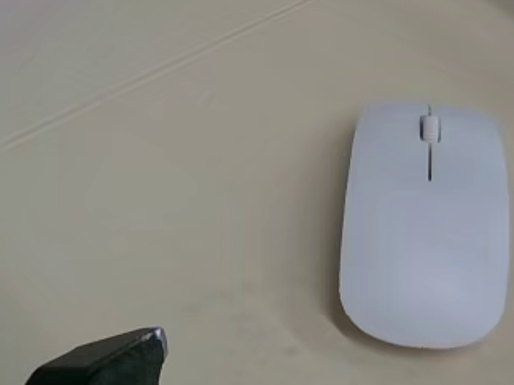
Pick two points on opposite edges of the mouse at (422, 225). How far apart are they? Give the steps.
Actual size ≈ 5.8 cm
Opposite edges: (342, 223), (509, 229)
Size in the image = √((509 - 342)² + (229 - 223)²) = 167 px
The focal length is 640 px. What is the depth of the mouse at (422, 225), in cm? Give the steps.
Depth = focal length × actual size / size in the image = 640 × 5.8 / 167 = 22.2 cm
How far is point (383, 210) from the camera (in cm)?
22.6
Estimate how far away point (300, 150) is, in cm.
26.4
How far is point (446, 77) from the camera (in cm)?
29.3
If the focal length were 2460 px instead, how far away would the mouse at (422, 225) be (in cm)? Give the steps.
Depth = focal length × actual size / size in the image = 2460 × 5.8 / 167 = 85.4 cm
